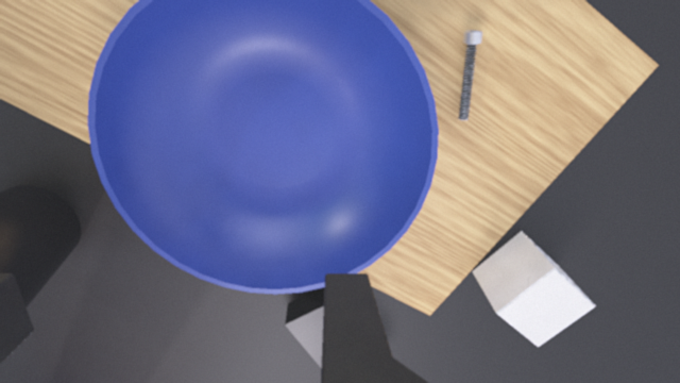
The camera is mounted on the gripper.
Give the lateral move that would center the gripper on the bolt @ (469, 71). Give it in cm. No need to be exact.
10 centimeters to the right.
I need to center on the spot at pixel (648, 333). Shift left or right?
Right.
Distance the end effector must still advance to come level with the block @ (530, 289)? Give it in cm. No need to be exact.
About 12 centimeters.
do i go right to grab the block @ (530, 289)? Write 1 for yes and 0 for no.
1
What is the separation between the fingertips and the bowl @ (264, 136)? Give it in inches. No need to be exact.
About 6 inches.
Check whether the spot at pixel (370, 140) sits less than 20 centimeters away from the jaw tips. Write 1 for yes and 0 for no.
1
